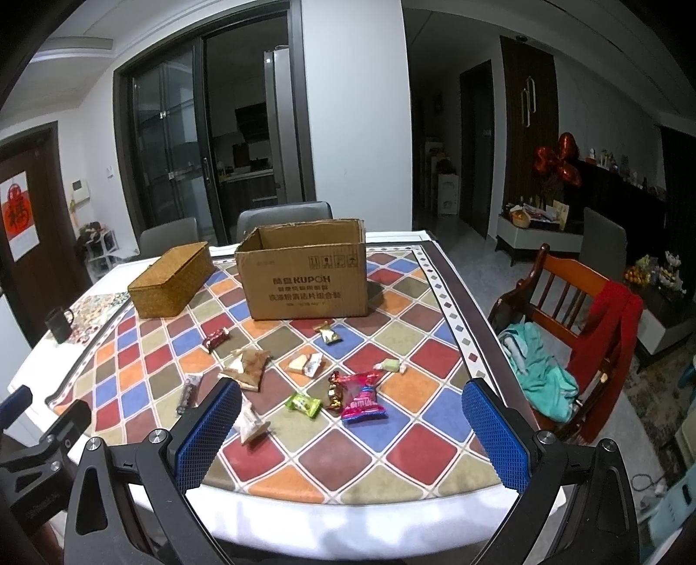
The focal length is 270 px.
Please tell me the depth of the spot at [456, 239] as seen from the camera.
~2.79m

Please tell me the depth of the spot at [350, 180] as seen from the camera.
~1.51m

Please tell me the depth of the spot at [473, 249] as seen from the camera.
~2.55m

